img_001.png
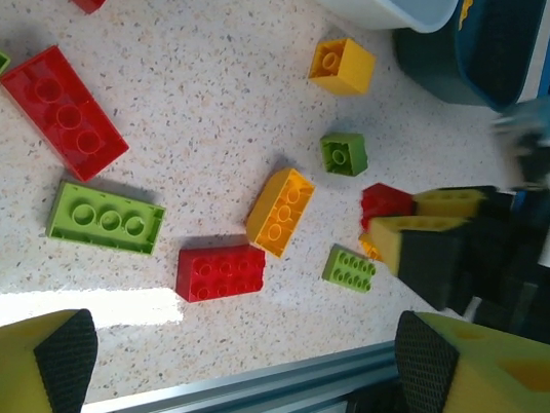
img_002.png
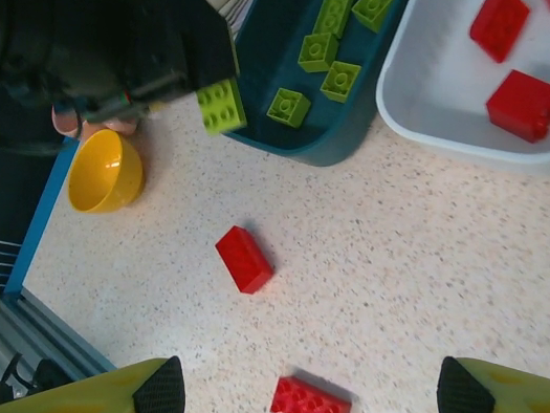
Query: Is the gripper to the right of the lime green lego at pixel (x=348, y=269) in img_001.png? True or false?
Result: false
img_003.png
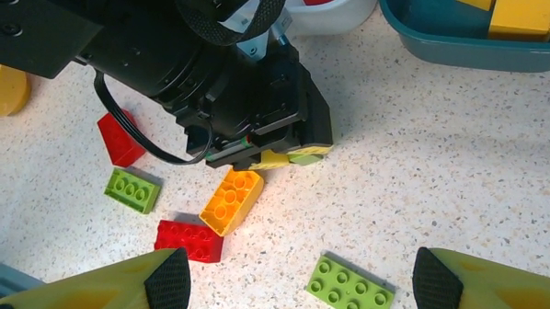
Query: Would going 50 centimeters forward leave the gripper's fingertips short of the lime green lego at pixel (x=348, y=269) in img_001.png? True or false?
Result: false
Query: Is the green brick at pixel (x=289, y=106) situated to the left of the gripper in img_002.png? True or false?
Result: true
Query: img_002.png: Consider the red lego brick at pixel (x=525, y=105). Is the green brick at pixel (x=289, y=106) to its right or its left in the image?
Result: left
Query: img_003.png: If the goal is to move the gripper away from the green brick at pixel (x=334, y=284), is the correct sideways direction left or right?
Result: left
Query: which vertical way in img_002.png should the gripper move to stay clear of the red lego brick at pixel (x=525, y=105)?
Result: down
